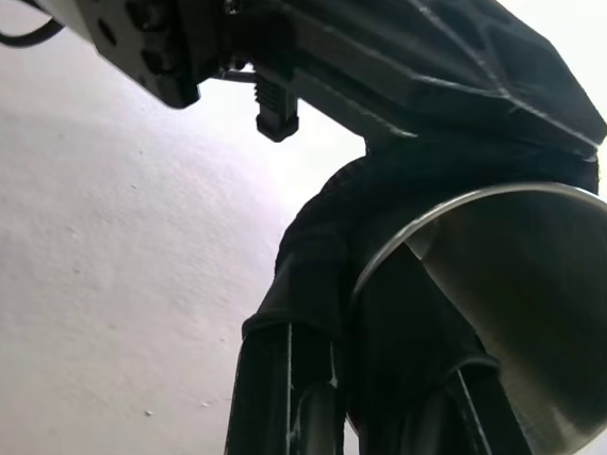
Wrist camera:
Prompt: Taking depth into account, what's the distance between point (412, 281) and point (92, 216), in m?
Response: 0.214m.

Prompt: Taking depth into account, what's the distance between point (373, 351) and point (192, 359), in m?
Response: 0.139m.

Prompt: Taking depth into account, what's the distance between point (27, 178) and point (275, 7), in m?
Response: 0.228m.

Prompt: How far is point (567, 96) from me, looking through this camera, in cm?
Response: 7.2cm.

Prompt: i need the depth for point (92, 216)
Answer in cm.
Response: 23.0cm.

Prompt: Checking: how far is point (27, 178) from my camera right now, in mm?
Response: 236mm.

